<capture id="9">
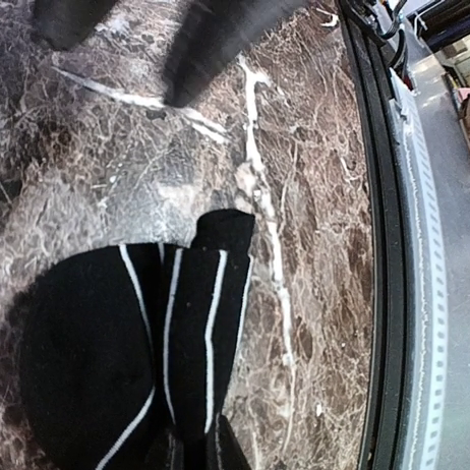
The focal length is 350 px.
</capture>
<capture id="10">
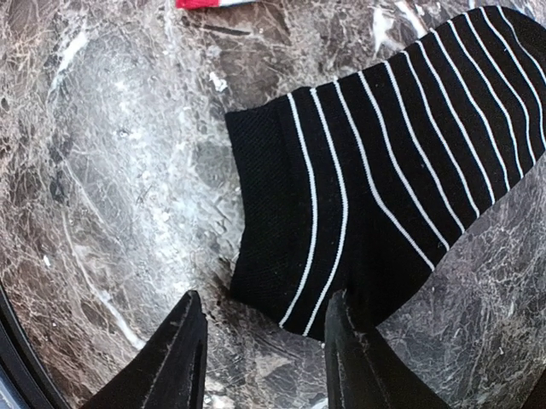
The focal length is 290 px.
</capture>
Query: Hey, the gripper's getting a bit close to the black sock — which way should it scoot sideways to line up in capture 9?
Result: left
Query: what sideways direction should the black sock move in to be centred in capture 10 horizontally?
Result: left
